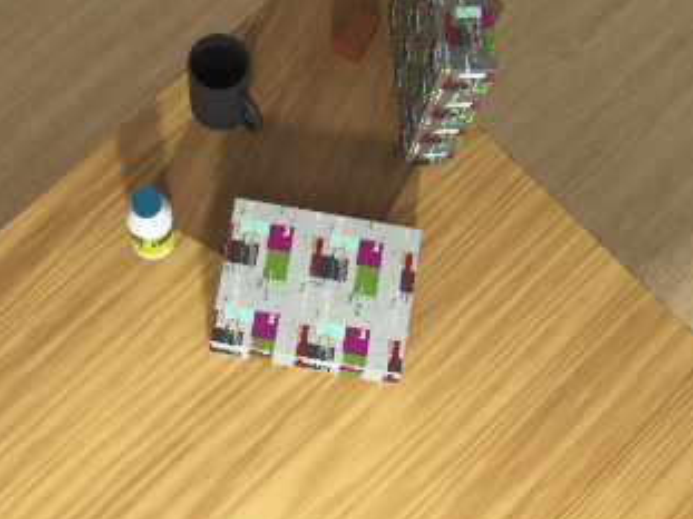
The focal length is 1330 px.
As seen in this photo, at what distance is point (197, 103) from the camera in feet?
4.681

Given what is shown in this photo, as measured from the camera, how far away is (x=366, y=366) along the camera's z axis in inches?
53.79

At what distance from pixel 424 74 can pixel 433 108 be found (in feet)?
0.112

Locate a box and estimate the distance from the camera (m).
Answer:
[442,25], 1.236 m

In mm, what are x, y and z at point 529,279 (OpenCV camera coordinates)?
(200, 22, 1467)

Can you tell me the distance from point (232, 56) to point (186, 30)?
2.588 feet

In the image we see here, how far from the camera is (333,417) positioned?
4.625 ft

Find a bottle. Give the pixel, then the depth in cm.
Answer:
[150, 223], 132.9 cm

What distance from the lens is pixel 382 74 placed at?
4.966 feet

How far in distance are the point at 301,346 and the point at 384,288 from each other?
10.6cm

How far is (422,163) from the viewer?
148.2 centimetres

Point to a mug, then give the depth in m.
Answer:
(221, 70), 1.474 m

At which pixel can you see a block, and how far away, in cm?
[355, 34], 149.4 cm

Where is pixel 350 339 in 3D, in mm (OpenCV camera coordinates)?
(5, 82, 1372)

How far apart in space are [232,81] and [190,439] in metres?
0.404

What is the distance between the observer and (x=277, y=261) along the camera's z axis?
1386 mm

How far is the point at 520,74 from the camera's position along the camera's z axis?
7.282ft

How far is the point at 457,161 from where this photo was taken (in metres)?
1.495
